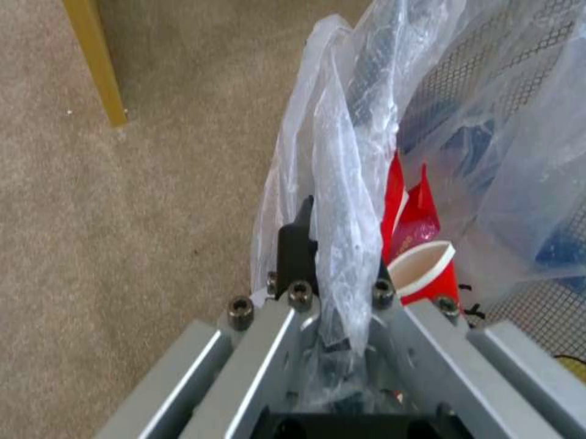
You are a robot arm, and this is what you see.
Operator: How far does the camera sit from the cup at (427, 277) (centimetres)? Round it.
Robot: 20 centimetres or so.
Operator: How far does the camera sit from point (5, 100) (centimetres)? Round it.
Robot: I'd estimate 46 centimetres.
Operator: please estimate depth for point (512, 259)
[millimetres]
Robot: The depth is 213 millimetres.
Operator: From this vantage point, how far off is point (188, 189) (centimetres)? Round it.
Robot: Close to 46 centimetres.
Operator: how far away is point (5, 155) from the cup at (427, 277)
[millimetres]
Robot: About 568 millimetres apart.
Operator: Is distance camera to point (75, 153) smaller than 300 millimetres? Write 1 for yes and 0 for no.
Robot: 0
